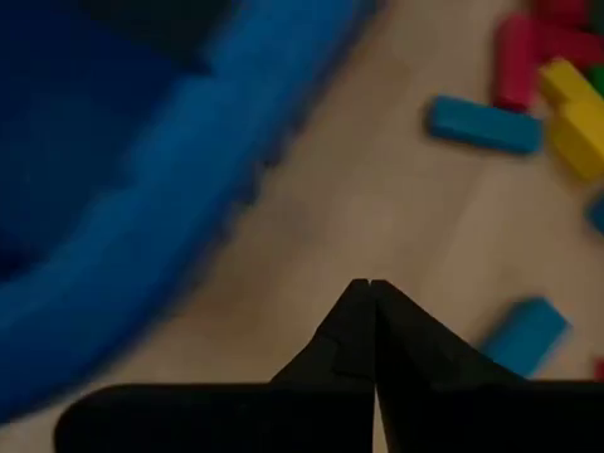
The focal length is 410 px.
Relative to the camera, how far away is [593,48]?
0.331 m

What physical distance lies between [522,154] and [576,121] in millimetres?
48

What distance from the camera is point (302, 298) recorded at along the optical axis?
0.278 meters

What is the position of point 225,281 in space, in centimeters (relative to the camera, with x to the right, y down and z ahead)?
(-5.0, 3.7, 27.8)

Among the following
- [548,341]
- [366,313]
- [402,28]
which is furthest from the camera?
[402,28]

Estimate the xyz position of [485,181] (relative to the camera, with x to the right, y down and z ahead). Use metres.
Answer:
(0.146, -0.036, 0.313)

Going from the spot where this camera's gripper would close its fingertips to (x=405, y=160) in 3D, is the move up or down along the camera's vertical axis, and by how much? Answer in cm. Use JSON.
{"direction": "up", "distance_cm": 7.2}

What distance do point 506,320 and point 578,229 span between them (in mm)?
105

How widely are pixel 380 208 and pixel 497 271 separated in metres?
0.100

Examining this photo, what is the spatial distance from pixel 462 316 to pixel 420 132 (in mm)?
147

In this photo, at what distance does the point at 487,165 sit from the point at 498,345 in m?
0.143

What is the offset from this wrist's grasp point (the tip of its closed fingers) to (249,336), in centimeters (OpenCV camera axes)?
(-5.3, 5.2, 16.0)

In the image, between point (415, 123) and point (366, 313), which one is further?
point (415, 123)

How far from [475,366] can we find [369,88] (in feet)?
0.996

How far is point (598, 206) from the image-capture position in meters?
0.301

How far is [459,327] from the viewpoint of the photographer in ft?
0.914

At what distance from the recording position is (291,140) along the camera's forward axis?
31.2cm

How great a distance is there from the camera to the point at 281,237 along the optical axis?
289 millimetres

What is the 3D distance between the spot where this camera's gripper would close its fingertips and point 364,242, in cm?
18.6

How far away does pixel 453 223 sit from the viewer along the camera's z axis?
0.301 meters

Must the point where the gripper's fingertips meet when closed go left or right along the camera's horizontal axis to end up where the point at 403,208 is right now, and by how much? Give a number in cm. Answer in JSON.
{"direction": "right", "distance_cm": 5.7}

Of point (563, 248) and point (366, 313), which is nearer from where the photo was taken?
point (366, 313)

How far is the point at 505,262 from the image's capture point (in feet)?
0.968

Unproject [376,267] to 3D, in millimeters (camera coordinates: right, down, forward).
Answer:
(54, 29, 288)

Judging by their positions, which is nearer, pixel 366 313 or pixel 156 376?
pixel 366 313

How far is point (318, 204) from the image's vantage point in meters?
0.298

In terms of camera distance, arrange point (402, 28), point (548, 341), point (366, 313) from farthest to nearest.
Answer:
point (402, 28), point (548, 341), point (366, 313)
